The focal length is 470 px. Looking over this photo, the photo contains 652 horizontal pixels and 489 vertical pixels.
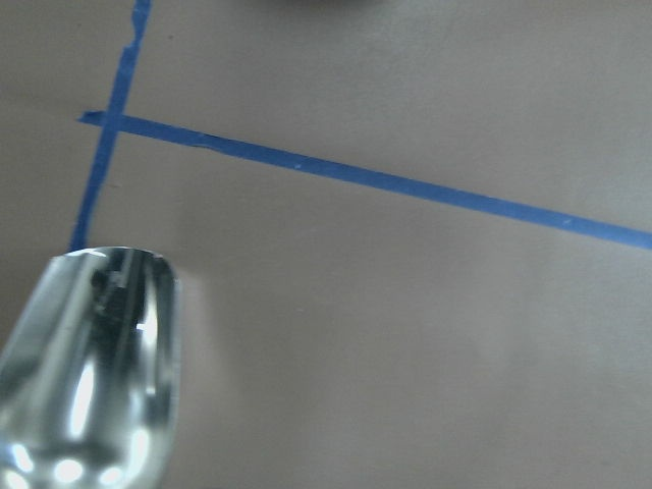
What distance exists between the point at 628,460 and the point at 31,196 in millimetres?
398

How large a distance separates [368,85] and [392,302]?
13.5cm

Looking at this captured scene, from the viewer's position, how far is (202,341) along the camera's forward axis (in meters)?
0.280

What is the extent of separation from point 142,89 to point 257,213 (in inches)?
4.03

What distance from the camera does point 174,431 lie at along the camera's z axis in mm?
277

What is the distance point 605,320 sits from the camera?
294 millimetres

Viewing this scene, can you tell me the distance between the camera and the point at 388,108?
29.2cm

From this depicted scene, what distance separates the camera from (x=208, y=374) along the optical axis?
28.0 cm

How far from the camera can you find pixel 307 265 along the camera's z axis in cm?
28.6

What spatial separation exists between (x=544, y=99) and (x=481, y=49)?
0.051 m

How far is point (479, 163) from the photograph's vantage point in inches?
11.56

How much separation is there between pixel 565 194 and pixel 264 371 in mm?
217

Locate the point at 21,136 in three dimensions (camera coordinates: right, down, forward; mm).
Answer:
(-182, -64, 280)

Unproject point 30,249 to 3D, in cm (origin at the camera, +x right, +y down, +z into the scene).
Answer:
(-17.5, 0.4, 27.7)

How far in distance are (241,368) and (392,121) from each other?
0.176 metres

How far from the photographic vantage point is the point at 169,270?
0.280 meters

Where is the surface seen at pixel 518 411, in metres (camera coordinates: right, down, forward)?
(0.117, 0.103, 0.289)

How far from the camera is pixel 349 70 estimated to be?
292mm
